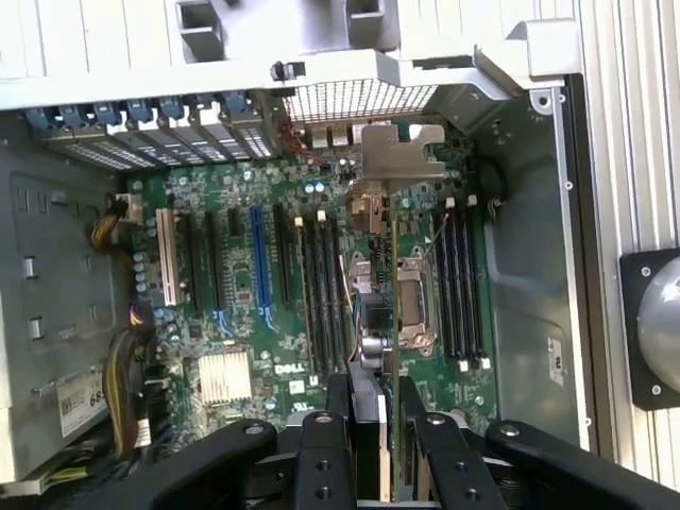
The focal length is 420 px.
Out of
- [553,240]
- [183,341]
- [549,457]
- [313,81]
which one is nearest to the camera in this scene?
[549,457]

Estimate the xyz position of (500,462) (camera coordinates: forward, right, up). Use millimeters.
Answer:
(104, 40, -51)

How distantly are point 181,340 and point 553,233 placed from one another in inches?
12.46

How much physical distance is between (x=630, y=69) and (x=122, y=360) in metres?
0.529

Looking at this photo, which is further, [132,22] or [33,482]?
[132,22]

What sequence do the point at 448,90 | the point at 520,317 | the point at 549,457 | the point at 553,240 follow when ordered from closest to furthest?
the point at 549,457
the point at 553,240
the point at 448,90
the point at 520,317

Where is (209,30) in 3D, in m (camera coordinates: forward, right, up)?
(0.356, -0.112, 0.196)

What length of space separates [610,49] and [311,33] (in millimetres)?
294

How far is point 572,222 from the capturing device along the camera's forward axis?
0.787ft

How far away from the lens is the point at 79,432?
0.297 m

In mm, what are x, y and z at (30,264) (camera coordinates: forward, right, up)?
(259, -194, -3)

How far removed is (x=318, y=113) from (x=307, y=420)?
26.6cm

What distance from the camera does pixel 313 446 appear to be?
99mm

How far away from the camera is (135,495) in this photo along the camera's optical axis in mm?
81

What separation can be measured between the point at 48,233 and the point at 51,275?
0.095ft

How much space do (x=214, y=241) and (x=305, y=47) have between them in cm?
20.3

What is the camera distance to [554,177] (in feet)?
0.809

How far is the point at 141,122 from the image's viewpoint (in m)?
0.271

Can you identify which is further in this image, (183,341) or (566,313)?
(183,341)

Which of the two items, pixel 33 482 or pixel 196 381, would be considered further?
pixel 196 381

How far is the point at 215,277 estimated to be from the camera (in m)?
0.374

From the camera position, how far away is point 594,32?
0.407 meters

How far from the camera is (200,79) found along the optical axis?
0.232 meters
